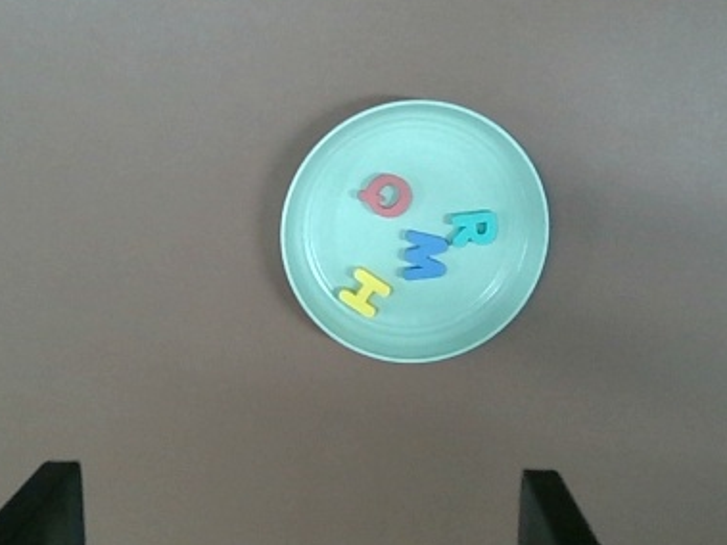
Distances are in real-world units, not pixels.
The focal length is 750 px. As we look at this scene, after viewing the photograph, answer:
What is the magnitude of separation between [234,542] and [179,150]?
13.12 inches

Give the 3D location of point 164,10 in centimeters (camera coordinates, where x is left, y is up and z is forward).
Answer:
(14.3, 18.8, 52.0)

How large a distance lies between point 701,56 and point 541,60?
12.3 centimetres

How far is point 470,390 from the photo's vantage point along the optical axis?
24.40 inches

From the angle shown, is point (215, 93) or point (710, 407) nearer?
point (215, 93)

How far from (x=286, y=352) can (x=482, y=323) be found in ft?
0.512

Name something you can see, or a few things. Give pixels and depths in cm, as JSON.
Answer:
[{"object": "pale mint green round plate", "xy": [497, 313], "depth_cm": 58.0}]

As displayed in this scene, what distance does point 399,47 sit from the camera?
1.772 feet

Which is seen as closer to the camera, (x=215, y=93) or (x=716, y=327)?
(x=215, y=93)

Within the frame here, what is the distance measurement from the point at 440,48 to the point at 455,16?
0.085 feet

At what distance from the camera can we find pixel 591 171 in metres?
0.577

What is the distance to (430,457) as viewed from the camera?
2.079ft

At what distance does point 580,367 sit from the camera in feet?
2.038

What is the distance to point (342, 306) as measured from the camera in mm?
580

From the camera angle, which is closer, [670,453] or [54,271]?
[54,271]

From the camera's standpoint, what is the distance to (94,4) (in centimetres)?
51.5

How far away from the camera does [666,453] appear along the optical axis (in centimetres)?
65.0

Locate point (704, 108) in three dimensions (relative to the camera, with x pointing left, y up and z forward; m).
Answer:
(-0.264, 0.127, 0.569)
